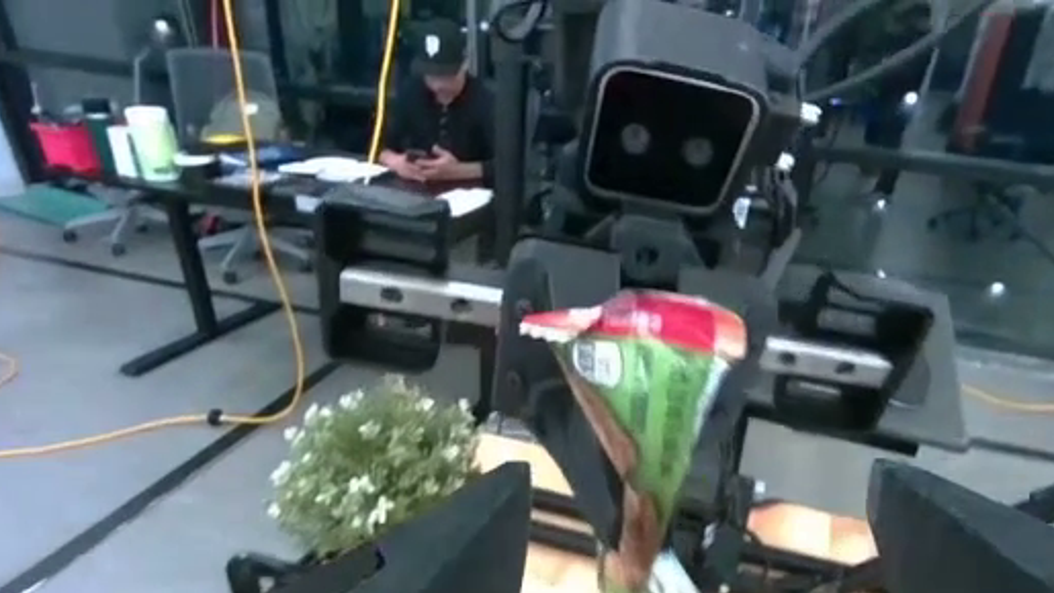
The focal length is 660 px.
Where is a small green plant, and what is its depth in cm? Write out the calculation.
Location: (381, 448)
Edges: (274, 500), (472, 421)
Size in pixels = sqrt((472 - 274)^2 + (500 - 421)^2) = 213 px
Real size: about 19.1 cm
Depth = focal length * real size / size in pixels = 660 * 19.1 / 213 = 59.2 cm
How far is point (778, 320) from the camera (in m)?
0.220
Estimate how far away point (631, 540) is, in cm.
14.1
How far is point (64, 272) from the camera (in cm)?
361.0
